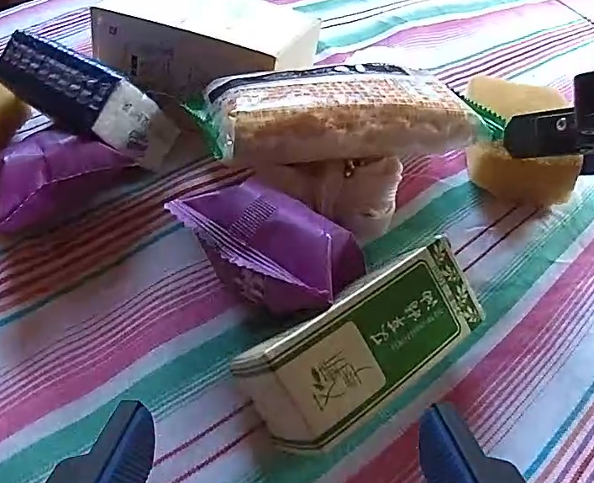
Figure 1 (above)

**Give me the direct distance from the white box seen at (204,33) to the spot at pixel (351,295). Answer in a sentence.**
That's roughly 128 millimeters.

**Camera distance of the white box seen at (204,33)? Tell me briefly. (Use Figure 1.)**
Looks like 196 millimeters.

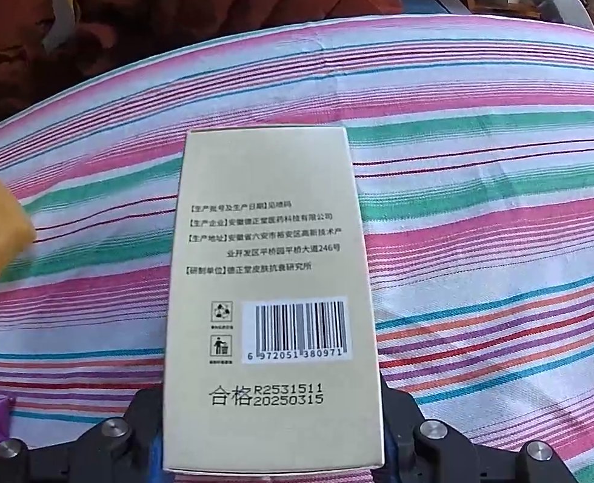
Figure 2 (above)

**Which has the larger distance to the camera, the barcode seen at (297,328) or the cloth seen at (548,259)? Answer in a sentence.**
I think the cloth.

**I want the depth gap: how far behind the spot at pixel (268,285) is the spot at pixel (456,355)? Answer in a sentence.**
The spot at pixel (456,355) is farther by 30 millimeters.

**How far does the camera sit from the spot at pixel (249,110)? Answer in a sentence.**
The camera is 200 millimeters from the spot at pixel (249,110).

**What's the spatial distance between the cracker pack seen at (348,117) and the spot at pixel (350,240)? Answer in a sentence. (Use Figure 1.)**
I get 42 millimeters.

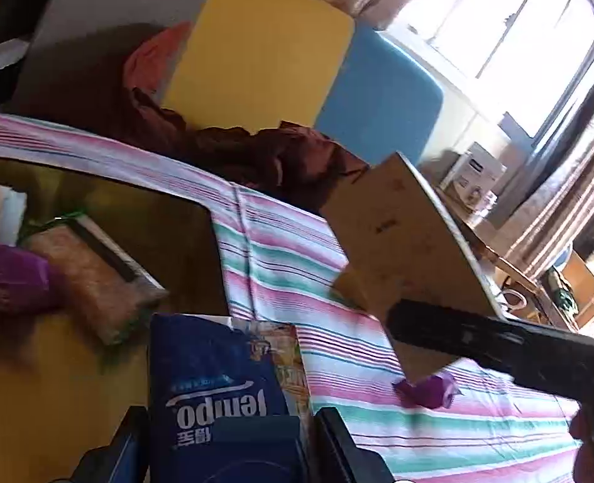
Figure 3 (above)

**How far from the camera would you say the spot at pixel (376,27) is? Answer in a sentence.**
It's roughly 1030 millimeters from the lens.

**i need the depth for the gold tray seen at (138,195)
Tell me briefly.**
259 millimeters or so.

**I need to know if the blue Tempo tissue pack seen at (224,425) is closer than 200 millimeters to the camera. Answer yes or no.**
yes

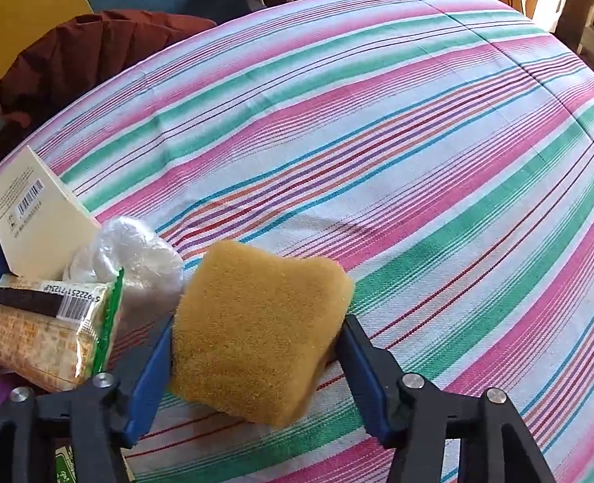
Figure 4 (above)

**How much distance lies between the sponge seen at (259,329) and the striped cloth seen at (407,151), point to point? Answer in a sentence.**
That's roughly 129 millimeters.

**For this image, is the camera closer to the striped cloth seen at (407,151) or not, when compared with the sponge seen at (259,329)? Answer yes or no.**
no

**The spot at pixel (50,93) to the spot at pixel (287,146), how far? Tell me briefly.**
Close to 426 millimeters.

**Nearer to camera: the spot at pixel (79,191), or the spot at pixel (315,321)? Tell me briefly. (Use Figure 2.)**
The spot at pixel (315,321), it seems.

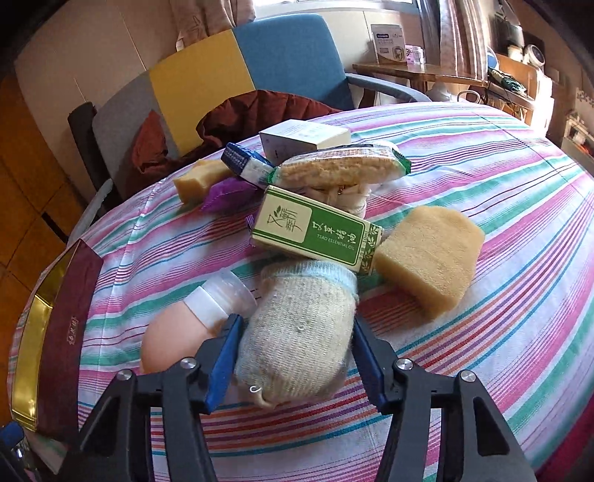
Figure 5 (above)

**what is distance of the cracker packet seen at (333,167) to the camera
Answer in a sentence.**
I'd say 151 millimeters.

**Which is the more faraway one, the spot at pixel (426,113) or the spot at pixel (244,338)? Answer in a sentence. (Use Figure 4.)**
The spot at pixel (426,113) is further away.

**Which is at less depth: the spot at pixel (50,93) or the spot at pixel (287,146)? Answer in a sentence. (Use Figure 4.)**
I'd say the spot at pixel (287,146).

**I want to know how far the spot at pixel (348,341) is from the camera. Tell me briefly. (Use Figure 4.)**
Estimated at 96 millimeters.

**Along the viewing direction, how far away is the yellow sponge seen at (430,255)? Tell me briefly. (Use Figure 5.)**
Looks like 105 millimeters.

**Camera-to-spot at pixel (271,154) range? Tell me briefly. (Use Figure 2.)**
111 millimeters.

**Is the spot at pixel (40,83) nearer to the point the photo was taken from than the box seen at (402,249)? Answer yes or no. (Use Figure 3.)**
no

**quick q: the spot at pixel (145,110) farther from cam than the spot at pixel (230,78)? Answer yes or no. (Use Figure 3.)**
no

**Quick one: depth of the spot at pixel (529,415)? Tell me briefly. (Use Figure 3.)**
Around 459 millimeters.

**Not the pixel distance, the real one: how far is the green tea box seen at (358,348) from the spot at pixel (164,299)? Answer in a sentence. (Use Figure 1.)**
They're about 72 millimeters apart.

